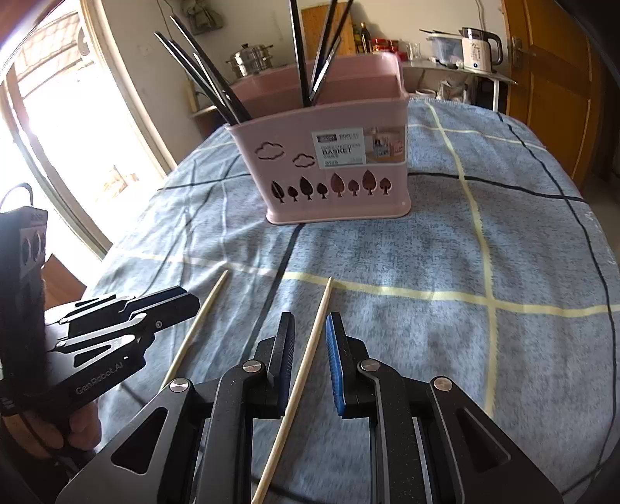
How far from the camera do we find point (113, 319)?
0.131m

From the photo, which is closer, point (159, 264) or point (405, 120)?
point (405, 120)

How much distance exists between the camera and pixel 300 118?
151 millimetres

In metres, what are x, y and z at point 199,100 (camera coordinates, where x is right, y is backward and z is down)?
(-0.713, -1.182, -1.042)

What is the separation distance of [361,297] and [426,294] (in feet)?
0.157

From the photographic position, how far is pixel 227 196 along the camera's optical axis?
298 mm

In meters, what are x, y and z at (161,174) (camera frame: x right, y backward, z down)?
(-0.966, -1.273, -0.562)

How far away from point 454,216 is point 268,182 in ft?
0.571

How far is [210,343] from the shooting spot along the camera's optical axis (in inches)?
6.78

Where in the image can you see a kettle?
[478,50]

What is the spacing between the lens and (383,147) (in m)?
0.162

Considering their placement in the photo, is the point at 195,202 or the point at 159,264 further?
the point at 195,202

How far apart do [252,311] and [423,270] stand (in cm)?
13.6

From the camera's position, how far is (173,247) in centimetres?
26.4

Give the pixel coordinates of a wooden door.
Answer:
[554, 78]

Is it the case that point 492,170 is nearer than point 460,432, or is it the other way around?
point 460,432

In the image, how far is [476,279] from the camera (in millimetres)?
146

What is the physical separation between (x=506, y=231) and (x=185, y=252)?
1.099 ft

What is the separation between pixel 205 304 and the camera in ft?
0.638
